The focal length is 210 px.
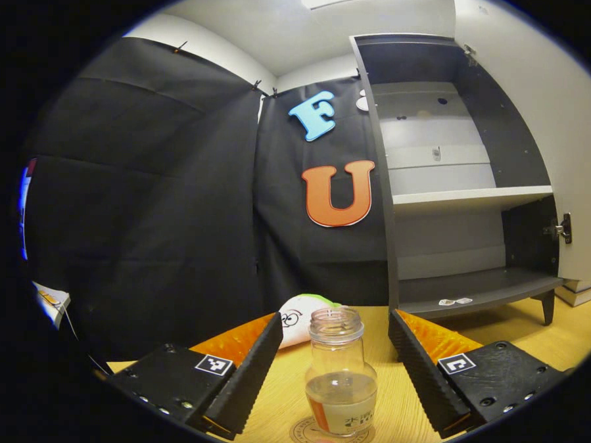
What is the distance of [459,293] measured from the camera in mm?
272

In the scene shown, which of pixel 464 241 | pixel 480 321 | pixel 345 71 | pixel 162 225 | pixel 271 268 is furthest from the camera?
pixel 345 71

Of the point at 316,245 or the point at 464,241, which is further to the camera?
the point at 316,245

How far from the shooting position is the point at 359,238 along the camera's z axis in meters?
0.719

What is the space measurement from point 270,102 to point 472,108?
1.074 metres

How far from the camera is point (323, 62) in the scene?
57.56 inches

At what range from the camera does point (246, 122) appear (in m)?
0.979

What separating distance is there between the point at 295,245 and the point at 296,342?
1.673 feet

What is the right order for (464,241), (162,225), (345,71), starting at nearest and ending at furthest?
1. (464,241)
2. (162,225)
3. (345,71)

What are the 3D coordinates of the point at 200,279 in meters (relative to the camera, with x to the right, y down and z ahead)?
(-0.387, 0.255, 0.753)

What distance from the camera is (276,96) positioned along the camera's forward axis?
1.098 meters

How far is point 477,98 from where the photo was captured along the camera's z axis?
341 millimetres

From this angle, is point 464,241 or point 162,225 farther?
point 162,225

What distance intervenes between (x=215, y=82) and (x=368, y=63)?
2.573 ft

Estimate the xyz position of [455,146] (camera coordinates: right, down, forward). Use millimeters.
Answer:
(457, -259, 452)

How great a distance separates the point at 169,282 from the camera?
686 millimetres

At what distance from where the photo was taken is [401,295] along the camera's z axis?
34.9 centimetres

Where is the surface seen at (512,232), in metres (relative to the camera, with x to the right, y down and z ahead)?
(0.528, 0.032, 0.311)

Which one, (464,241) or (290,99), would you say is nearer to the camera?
(464,241)

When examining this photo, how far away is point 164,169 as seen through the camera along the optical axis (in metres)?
0.719

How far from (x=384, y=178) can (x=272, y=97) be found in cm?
117.4

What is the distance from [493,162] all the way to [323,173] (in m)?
0.638

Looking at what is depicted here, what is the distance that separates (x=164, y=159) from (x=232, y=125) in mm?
390
